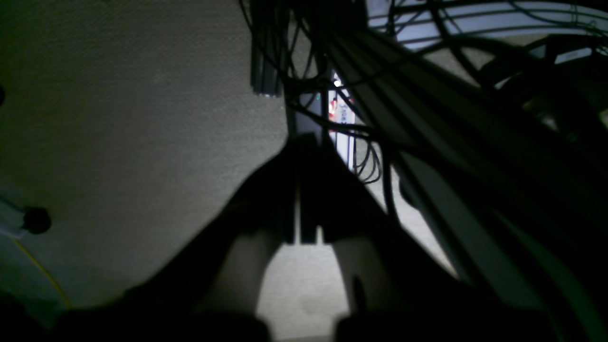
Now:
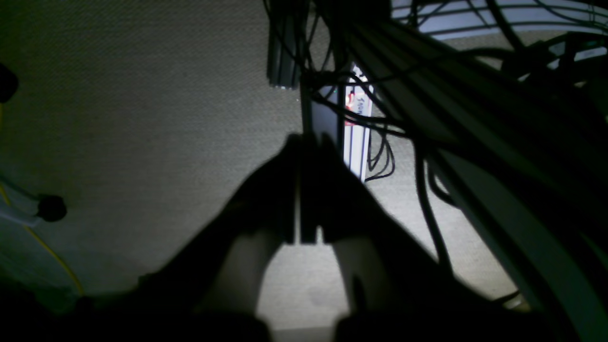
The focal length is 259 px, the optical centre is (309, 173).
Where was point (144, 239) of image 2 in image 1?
[132, 250]
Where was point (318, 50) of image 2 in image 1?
[301, 58]
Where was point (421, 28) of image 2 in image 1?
[398, 37]
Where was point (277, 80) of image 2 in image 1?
[261, 88]
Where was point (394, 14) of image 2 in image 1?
[371, 23]
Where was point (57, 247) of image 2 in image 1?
[43, 260]
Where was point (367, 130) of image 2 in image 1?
[352, 137]
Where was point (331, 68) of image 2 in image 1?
[313, 76]
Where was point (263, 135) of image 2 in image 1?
[249, 143]
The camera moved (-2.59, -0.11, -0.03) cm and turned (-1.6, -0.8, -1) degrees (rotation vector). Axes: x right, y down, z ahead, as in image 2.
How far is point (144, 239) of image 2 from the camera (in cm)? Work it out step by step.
Same point in image 1: (132, 250)
Lens distortion: small
With the camera's turn undone = (132, 250) rotated by (1.6, 0.8, 1) degrees = (137, 239)
Shift in x = 137 - 144 = -7 px, too small to triangulate
Estimated depth ≈ 90.9 cm
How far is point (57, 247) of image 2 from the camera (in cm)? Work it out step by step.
Same point in image 1: (43, 260)
Lens distortion: small
With the camera's turn undone = (43, 260) rotated by (1.6, 0.8, 1) degrees = (51, 246)
Shift in x = 51 - 57 = -6 px, too small to triangulate
Estimated depth ≈ 92.3 cm
